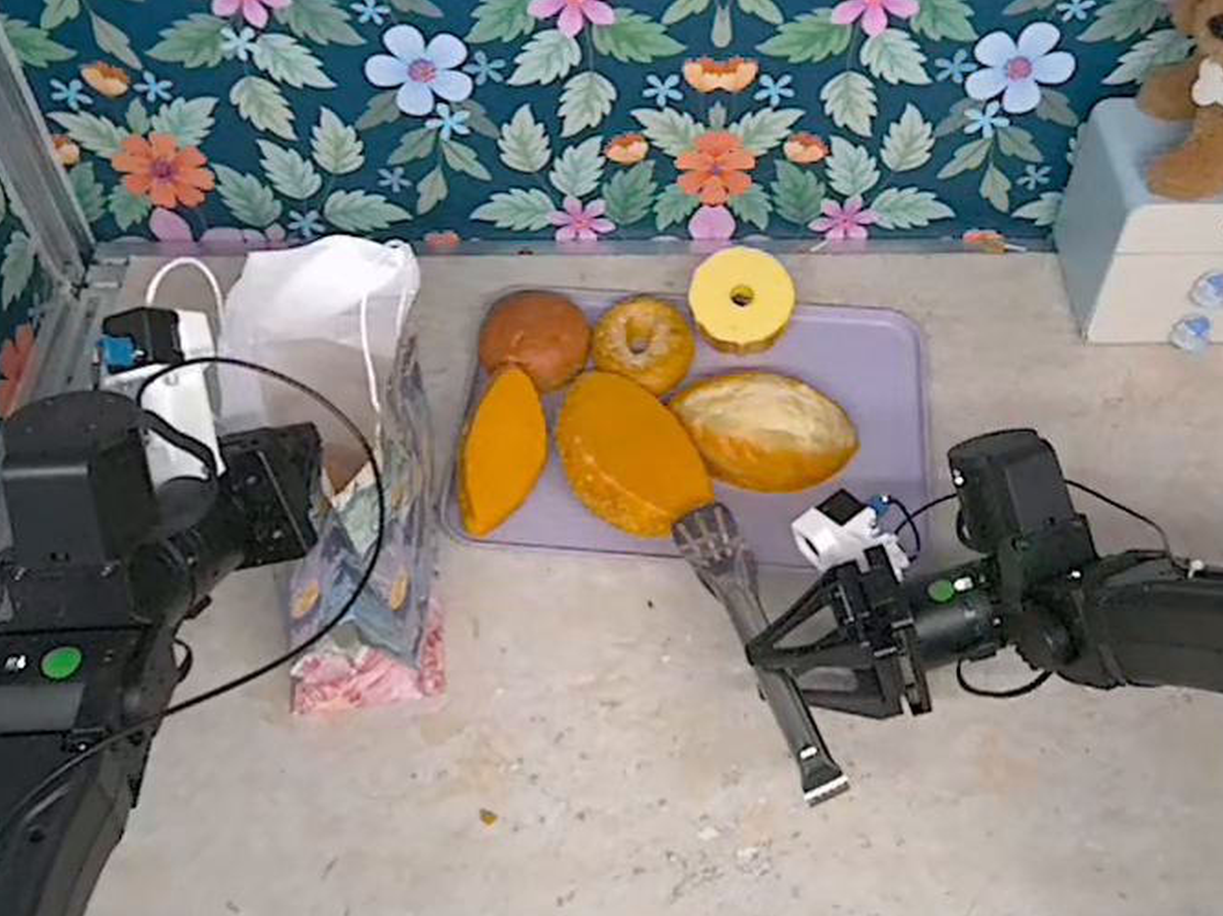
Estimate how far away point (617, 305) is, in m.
1.153
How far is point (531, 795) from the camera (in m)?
0.909
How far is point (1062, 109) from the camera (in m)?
1.157
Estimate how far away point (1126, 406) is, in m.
1.118
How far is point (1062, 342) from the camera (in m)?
1.166
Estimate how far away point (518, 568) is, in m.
1.024
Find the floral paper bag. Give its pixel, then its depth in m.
(333, 333), 0.909 m
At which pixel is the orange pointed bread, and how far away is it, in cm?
(504, 459), 104.9 cm
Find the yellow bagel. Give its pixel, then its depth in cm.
(645, 338), 113.2 cm
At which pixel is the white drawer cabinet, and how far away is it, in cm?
(1144, 267), 108.5 cm
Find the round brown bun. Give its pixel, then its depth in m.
(527, 331), 1.094 m
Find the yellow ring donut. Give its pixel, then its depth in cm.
(740, 298), 112.9 cm
